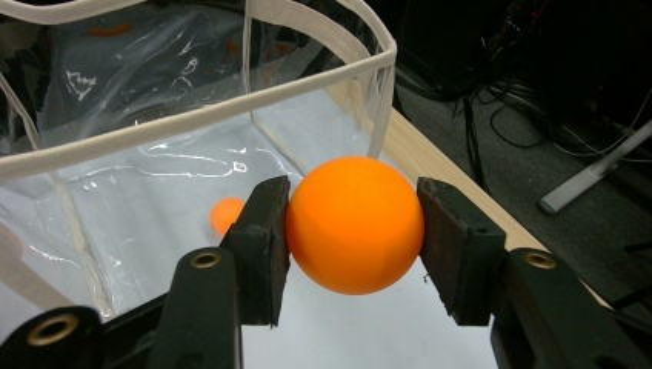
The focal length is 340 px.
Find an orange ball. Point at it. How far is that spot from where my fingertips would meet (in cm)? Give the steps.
Where the fingertips would meet: at (351, 203), depth ≈ 11.2 cm
Orange ball: at (225, 212), depth ≈ 32.6 cm
Ahead = object depth − fingertip depth = 32.6 − 11.2 = 21.4 cm
Right of the fingertips ≈ -10.7 cm
Down from the fingertips ≈ 2.2 cm
Distance = √(ahead² + right² + down²) = √(21.4² + (-10.7)² + 2.2²) = 24.0 cm
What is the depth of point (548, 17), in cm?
148.3
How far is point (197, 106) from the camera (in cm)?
40.4
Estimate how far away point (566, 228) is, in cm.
121.8
